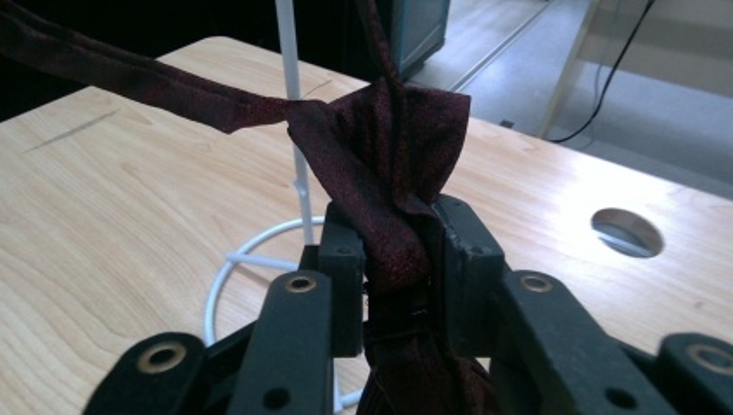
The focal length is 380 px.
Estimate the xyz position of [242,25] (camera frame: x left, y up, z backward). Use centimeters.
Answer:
(36.5, 54.0, -110.9)

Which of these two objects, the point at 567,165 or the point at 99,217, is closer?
the point at 99,217

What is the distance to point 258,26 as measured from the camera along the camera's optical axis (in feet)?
3.805

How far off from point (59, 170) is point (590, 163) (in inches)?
18.59

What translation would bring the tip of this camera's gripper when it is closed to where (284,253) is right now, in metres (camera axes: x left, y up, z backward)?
(0.066, -0.026, -0.151)

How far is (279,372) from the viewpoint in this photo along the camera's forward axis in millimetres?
51

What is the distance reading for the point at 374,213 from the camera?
0.089m

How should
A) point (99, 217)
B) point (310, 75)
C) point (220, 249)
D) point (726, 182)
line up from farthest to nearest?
point (726, 182) > point (310, 75) > point (99, 217) > point (220, 249)

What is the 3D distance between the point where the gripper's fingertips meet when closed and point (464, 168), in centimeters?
23.5

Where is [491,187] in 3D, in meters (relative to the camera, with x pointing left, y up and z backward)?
(-0.105, 0.016, -0.313)

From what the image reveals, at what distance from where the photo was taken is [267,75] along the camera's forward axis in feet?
1.467

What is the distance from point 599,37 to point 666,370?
4.559 feet

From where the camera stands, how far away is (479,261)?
0.074 metres

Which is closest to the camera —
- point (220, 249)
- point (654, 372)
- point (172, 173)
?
point (654, 372)

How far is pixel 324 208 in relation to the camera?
294 millimetres

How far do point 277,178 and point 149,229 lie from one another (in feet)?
0.338

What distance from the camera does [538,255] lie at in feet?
0.871

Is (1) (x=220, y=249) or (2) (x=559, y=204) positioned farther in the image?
(2) (x=559, y=204)

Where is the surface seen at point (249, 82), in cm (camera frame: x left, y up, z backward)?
(13.5, 14.5, -43.6)

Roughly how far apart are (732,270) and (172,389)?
1.145 ft

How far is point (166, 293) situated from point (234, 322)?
53 mm

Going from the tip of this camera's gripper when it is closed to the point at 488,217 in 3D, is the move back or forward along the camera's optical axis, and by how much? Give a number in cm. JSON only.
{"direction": "forward", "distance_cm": 17.8}

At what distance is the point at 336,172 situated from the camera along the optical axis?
91 mm

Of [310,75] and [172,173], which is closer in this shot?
[172,173]

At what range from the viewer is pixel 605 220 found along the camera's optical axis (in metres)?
0.303

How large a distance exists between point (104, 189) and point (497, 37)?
238.4 cm

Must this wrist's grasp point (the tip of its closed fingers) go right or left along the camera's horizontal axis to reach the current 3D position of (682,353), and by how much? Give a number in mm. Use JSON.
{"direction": "right", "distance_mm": 39}
